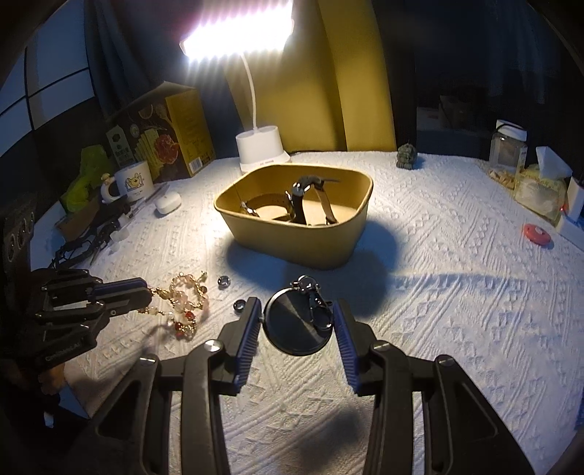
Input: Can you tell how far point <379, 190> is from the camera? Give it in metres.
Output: About 0.303 m
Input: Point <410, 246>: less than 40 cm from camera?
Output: Yes
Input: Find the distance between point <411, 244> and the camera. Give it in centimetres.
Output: About 21.2 cm
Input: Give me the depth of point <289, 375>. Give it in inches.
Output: About 5.5 in
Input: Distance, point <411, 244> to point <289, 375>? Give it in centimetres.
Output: About 17.3 cm
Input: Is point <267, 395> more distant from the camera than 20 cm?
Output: No
